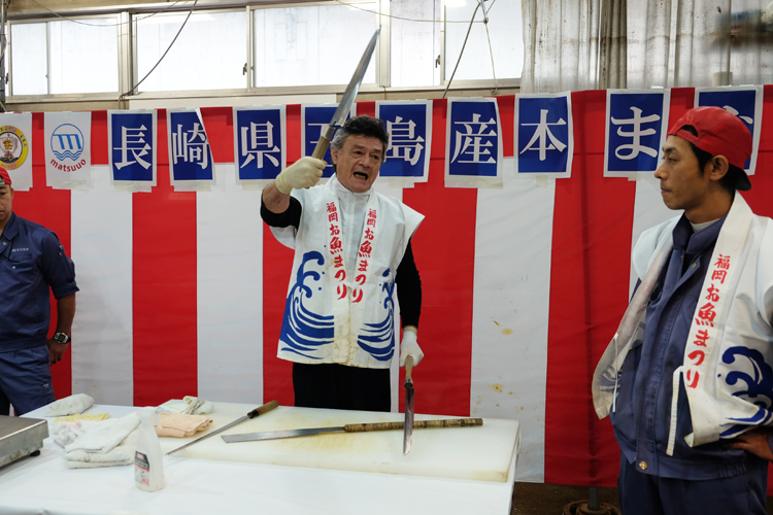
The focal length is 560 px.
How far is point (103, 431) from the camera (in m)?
1.401
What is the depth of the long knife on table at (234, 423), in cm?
164.6
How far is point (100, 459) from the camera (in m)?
1.322
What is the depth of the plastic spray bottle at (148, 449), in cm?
120.6
